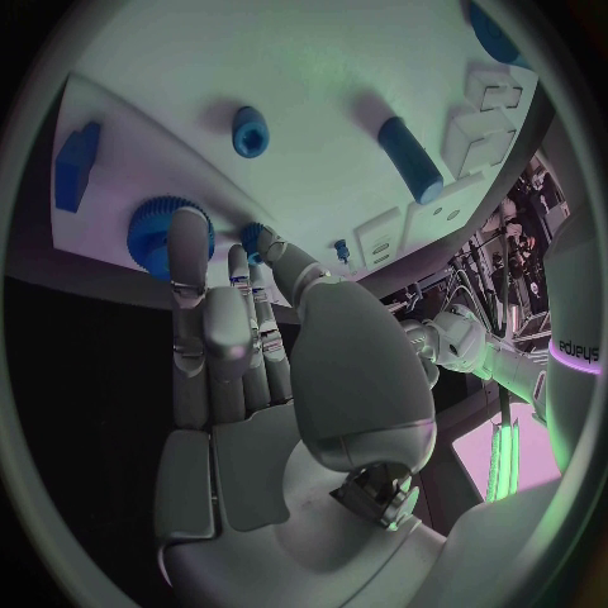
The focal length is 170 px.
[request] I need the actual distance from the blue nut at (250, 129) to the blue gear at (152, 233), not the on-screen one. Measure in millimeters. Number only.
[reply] 78
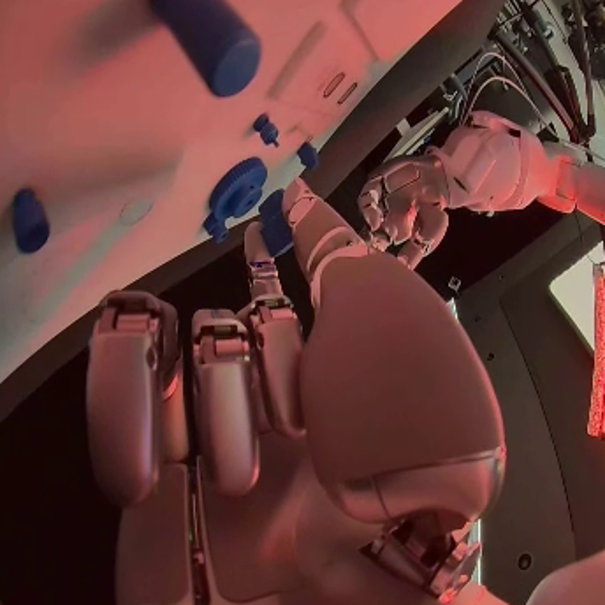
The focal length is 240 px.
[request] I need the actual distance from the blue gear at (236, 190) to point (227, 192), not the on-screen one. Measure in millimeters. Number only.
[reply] 10
